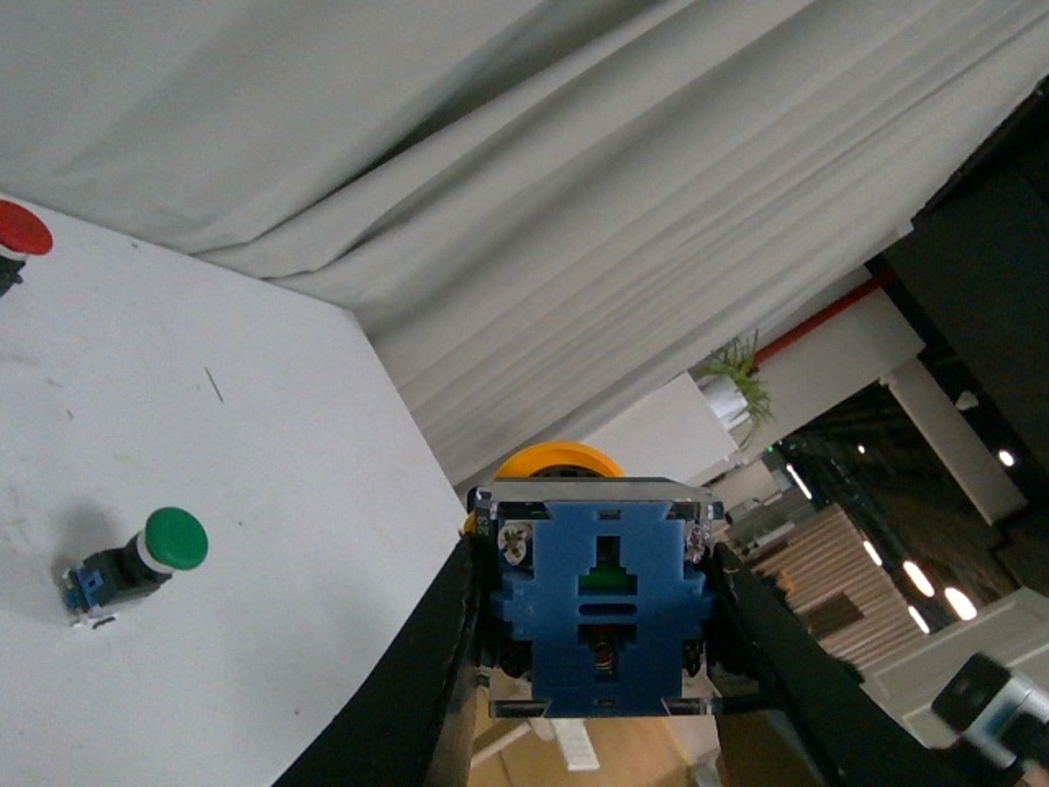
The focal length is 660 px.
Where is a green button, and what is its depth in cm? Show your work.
Position in the image: (176, 540)
Edge pixels: (145, 528), (207, 549)
Size in pixels = √((207 - 145)² + (549 - 528)²) = 65 px
Actual size ≈ 3.5 cm
Depth = focal length × actual size / size in pixels = 660 × 3.5 / 65 = 35.5 cm
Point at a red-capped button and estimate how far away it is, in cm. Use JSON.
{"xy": [23, 233], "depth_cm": 37.7}
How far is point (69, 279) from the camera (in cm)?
49.5
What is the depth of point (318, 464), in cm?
66.6
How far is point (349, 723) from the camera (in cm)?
6.3
